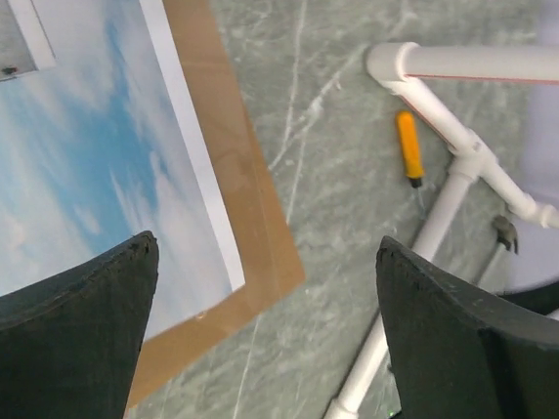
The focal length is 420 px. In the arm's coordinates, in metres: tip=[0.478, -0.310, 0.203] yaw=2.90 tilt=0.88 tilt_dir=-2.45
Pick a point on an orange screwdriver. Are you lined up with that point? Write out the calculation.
Orange screwdriver: pixel (405, 118)
Where the gripper would land if lowered straight down: (124, 169)
Error right in the picture ≈ 0.274 m
Error up in the picture ≈ 0.030 m
Picture right, in the arm's axes = (cos(yaw), sin(yaw)) = (cos(2.90), sin(2.90)) = (-0.971, 0.239)
Picture up, in the arm's axes = (-sin(yaw), cos(yaw)) = (-0.239, -0.971)
Move = error right * picture right + error up * picture up = 0.274 * (-0.971, 0.239) + 0.030 * (-0.239, -0.971) = (-0.273, 0.036) m
New position = tip + move = (0.478, -0.310) + (-0.273, 0.036) = (0.205, -0.274) m
Distance to move = sqrt((-0.273)^2 + 0.036^2) = 0.275 m
Lined up (within 0.02 m)? 0.275 >= 0.02, so no
